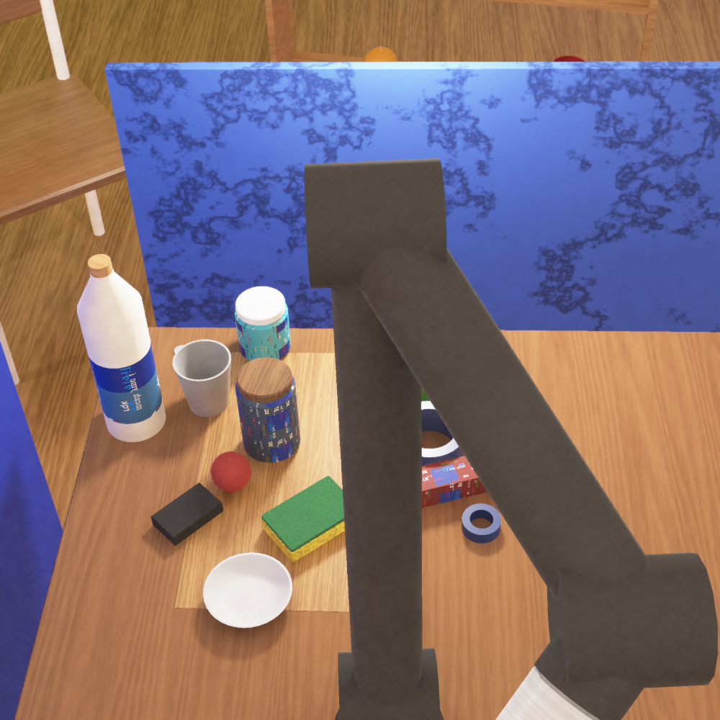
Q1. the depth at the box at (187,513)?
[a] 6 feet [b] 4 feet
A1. [a] 6 feet

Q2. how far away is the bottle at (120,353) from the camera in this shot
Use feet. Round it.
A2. 6 feet

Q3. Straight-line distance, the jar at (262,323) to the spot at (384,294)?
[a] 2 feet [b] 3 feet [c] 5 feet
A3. [b] 3 feet

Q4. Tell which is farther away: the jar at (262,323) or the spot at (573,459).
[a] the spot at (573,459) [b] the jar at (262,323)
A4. [b] the jar at (262,323)

